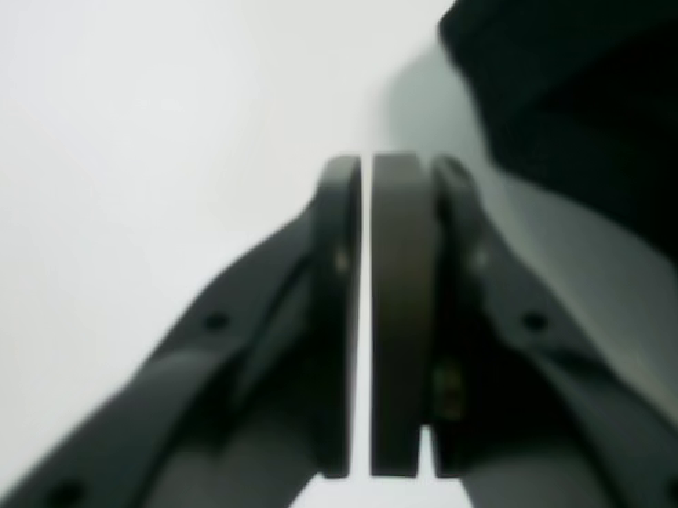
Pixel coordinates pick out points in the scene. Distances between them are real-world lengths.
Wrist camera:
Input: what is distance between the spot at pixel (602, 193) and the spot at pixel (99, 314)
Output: Approximately 13.8 centimeters.
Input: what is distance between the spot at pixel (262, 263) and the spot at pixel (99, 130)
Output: Approximately 13.9 centimeters.
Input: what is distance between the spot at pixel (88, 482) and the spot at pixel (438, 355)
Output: Approximately 4.8 centimeters.
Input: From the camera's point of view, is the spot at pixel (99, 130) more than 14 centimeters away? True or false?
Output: true
